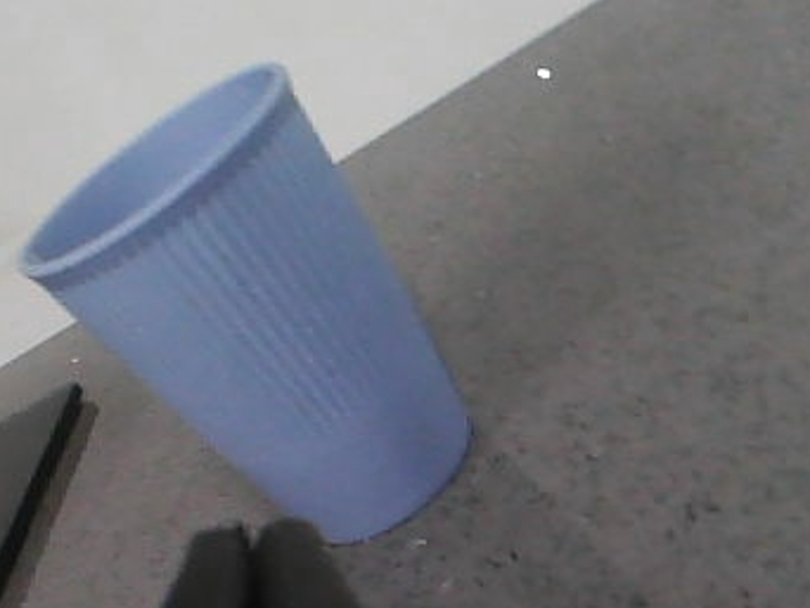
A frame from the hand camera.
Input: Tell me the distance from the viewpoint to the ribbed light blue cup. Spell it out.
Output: Ten inches.
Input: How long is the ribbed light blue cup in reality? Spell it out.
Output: Five inches.
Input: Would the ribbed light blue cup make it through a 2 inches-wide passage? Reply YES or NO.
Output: NO.
